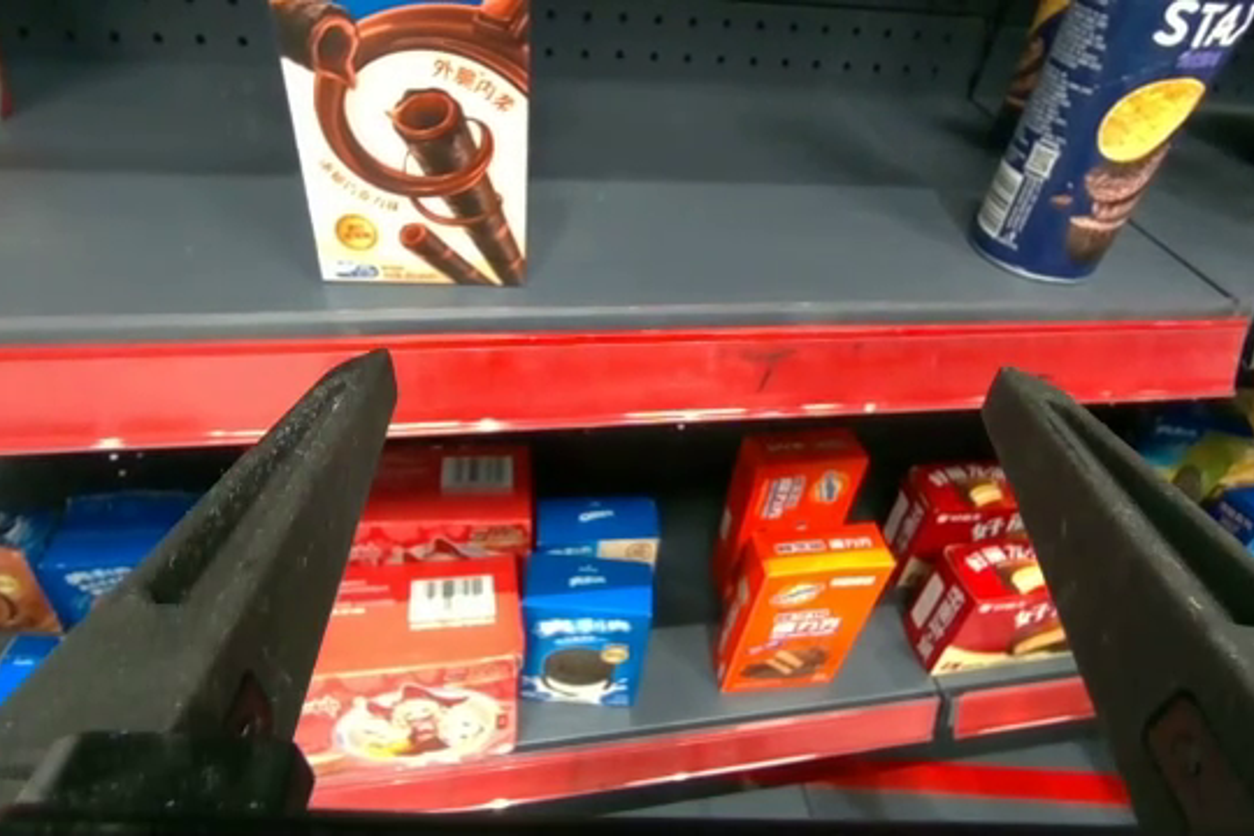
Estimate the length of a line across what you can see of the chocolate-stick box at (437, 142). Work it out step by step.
Physical size: about 8.5 cm
Edges: (296, 142), (525, 142)
Apparent size = 525 - 296 = 229 px
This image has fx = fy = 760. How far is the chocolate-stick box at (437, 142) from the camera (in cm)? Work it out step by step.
Distance from the camera = focal length * physical size / apparent size = 760 * 8.5 / 229 = 28.2 cm
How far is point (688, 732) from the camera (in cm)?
62.9
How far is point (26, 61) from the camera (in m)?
0.45
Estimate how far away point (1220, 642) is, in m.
0.07
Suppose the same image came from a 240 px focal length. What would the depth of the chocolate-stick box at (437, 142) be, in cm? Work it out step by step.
Distance from the camera = focal length * physical size / apparent size = 240 * 8.5 / 229 = 8.9 cm
